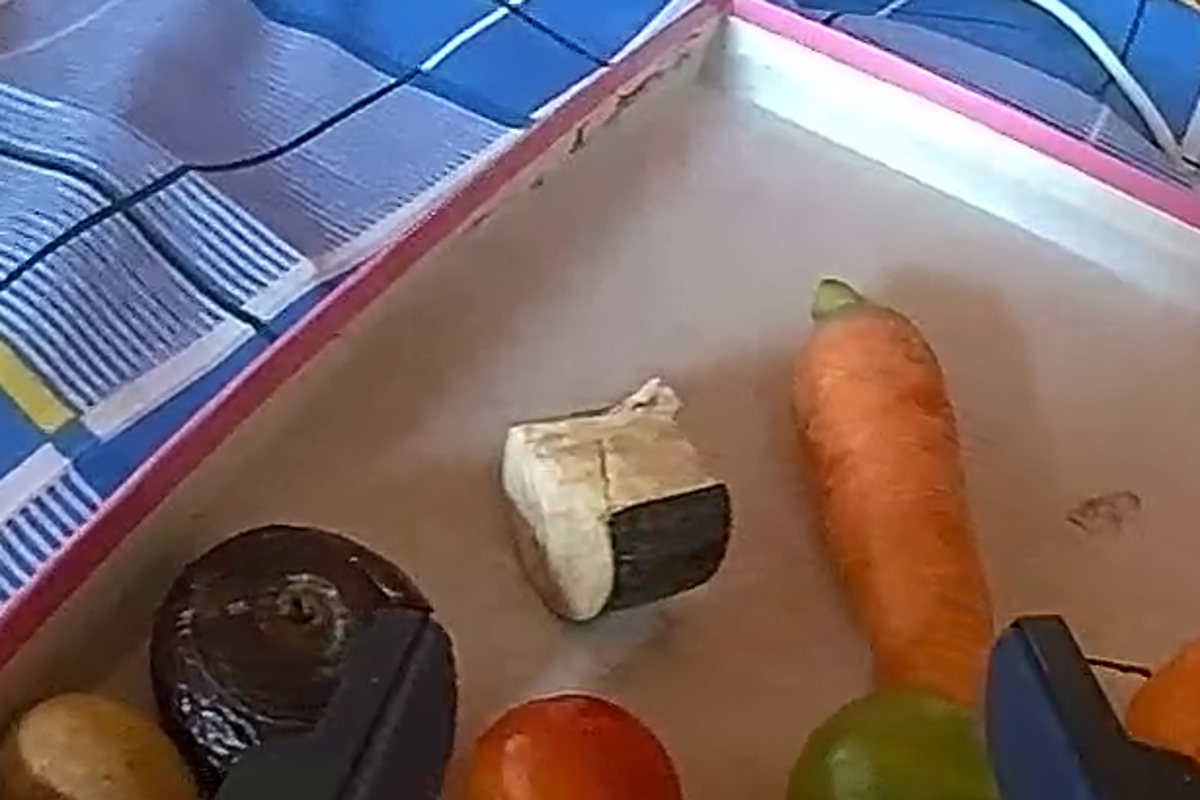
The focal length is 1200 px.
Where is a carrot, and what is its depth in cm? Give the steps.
Pixel: (873, 400)
Endpoints: (819, 511), (963, 477)
Size in the image = sqrt((963 - 819)^2 + (511 - 477)^2) = 148 px
Actual size: about 2.6 cm
Depth = focal length * actual size / size in the image = 1200 * 2.6 / 148 = 21.1 cm
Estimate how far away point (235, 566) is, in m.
0.151
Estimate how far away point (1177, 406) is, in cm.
28.6
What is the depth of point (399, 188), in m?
0.276
